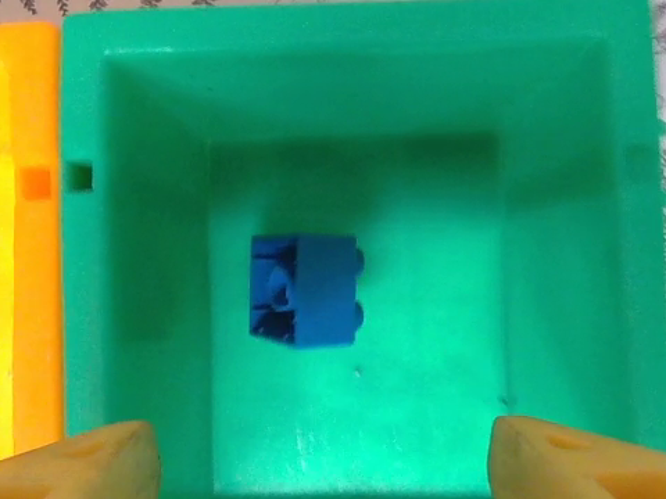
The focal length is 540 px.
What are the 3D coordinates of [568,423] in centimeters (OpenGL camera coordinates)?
(5.7, -4.2, -13.4)

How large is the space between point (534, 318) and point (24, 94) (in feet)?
0.456

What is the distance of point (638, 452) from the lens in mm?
76

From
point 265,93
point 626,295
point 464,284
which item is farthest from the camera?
point 464,284

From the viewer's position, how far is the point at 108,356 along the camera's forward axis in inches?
4.25

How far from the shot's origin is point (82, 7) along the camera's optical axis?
0.625ft

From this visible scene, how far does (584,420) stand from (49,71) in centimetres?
14.0

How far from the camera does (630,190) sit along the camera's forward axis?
10.5 centimetres

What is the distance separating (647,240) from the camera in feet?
0.344

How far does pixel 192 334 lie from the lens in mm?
161

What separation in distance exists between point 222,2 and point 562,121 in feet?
0.412

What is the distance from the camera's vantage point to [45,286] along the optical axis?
0.110 metres

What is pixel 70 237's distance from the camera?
109 mm

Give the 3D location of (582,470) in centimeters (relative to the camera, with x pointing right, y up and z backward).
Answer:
(3.2, -2.9, -7.1)

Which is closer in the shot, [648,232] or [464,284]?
[648,232]

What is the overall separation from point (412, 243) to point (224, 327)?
0.227ft

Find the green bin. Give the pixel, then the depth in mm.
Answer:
(426, 392), 180 mm

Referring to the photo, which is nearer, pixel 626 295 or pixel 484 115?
pixel 626 295
